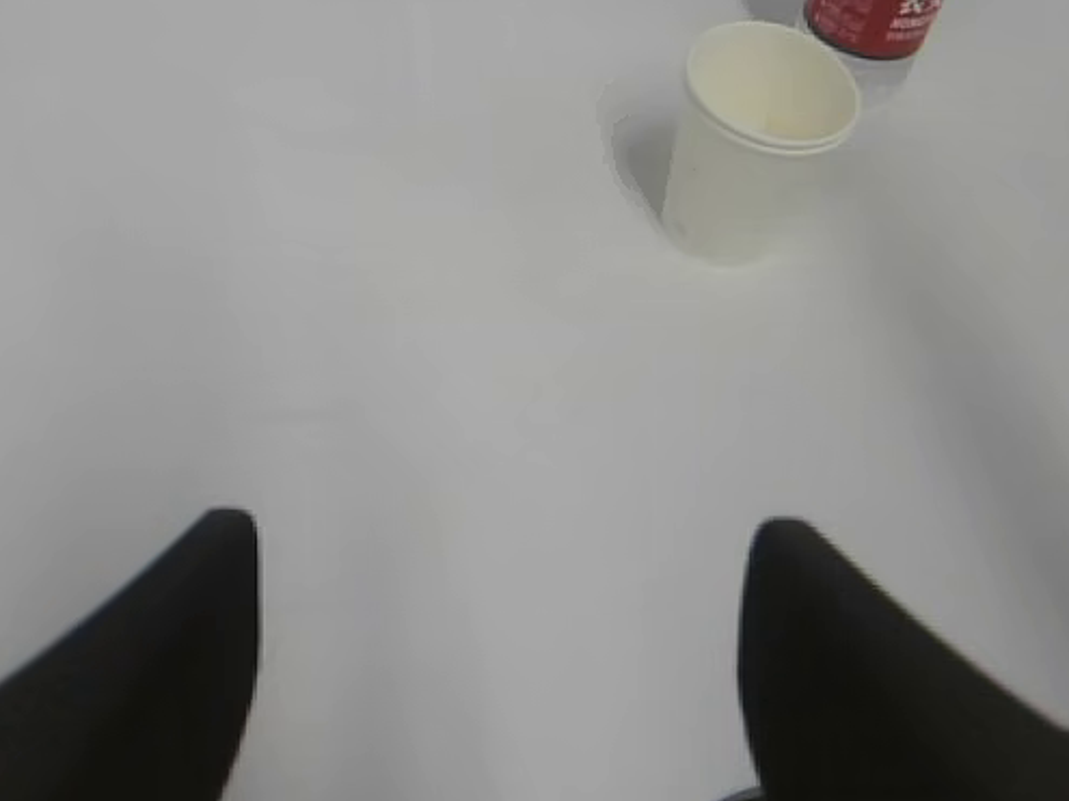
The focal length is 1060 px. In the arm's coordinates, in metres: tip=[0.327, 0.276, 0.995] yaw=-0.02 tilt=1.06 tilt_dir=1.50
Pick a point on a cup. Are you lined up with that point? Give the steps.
Cup: at (759, 139)
Where the gripper would land if it went straight down: below the image
Offset right in the image ≈ 0.112 m
Offset up in the image ≈ 0.247 m
Image right, in the arm's axes = (cos(yaw), sin(yaw)) = (cos(-0.02), sin(-0.02)) = (1.000, -0.020)
Image up, in the arm's axes = (-sin(yaw), cos(yaw)) = (0.020, 1.000)
Move = offset right × image right + offset up × image up = 0.112 × (1.000, -0.020) + 0.247 × (0.020, 1.000) = (0.117, 0.245) m
Goal = tip + move = (0.327, 0.276) + (0.117, 0.245) = (0.444, 0.521) m
Length of the move = √(0.117² + 0.245²) = 0.272 m
Lined up (within 0.02 m)? 0.272 ≥ 0.02, so no
